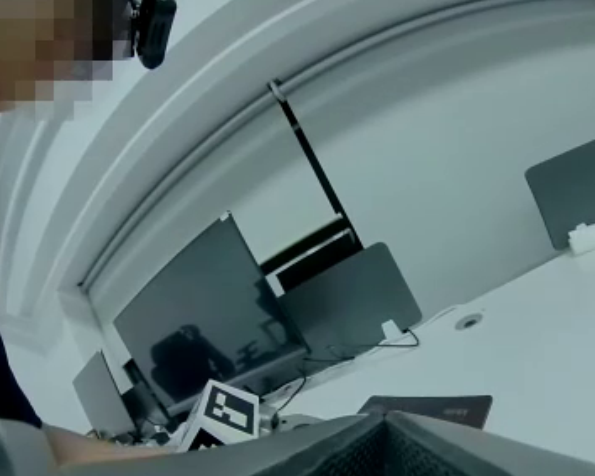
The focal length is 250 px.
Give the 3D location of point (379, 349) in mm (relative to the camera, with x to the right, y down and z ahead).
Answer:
(201, 288, 593)

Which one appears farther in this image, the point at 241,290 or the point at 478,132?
the point at 478,132

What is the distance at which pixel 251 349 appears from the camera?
592mm

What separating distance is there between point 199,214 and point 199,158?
0.814ft

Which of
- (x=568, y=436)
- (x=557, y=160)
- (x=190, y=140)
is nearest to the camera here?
(x=568, y=436)

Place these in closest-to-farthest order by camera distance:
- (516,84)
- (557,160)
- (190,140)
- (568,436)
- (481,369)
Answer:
(568,436)
(481,369)
(557,160)
(516,84)
(190,140)

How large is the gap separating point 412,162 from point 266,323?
2.362ft

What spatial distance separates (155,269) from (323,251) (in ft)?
3.03

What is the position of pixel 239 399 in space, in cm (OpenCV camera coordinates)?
(-7.3, 16.8, 25.1)

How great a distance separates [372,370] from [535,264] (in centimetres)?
73.4

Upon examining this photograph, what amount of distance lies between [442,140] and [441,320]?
648 mm

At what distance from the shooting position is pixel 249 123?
1117 mm

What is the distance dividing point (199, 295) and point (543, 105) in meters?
1.32

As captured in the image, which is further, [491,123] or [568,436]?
[491,123]

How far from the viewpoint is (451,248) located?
0.78 meters

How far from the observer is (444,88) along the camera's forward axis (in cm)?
80.0

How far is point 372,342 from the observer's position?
61.8 cm

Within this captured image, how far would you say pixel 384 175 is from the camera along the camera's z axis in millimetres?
885

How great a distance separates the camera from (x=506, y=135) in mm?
704

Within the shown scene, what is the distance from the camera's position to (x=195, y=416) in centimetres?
20.3

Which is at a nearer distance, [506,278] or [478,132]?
[506,278]

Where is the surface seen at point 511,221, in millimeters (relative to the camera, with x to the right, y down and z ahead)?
(735, -93, 690)

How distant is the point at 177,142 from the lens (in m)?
1.13
